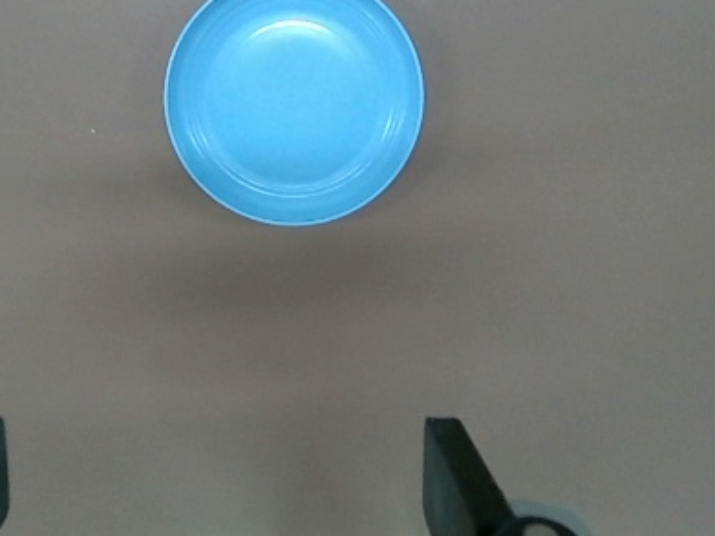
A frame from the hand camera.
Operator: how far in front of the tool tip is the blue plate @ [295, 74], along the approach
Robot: 40.0 centimeters
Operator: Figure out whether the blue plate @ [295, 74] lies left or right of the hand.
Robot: Right
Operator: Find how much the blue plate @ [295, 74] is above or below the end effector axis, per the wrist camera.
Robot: Up 9.9 centimeters
